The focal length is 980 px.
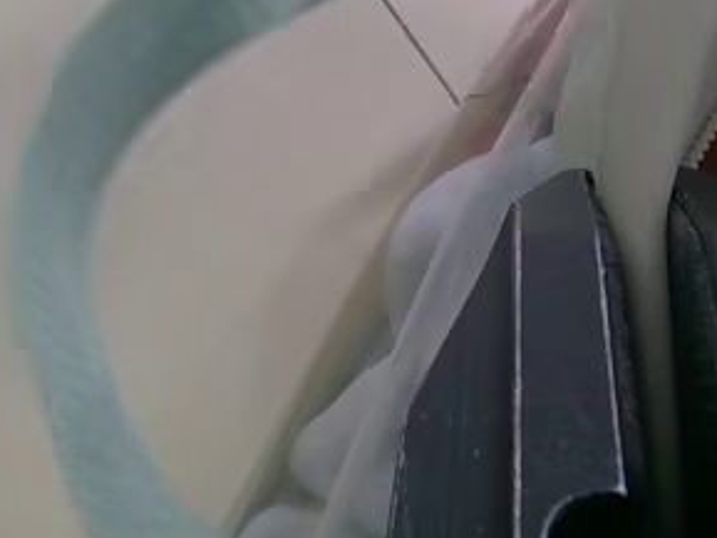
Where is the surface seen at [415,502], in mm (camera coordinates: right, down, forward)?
(4, 14, 61)

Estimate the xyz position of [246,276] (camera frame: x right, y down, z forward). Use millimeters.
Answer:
(-25, 1, 231)

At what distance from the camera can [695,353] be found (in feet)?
0.217

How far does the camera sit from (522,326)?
0.217 ft

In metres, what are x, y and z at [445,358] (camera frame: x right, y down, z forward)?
(0.006, 0.006, 0.069)

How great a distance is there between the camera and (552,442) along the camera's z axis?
0.195ft

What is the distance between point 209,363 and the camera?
0.722ft

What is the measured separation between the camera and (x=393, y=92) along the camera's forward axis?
264 millimetres

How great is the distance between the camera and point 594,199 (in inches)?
3.13

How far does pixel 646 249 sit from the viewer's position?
2.99 inches

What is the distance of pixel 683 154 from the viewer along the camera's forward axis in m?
0.080

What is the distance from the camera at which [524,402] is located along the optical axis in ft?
0.203
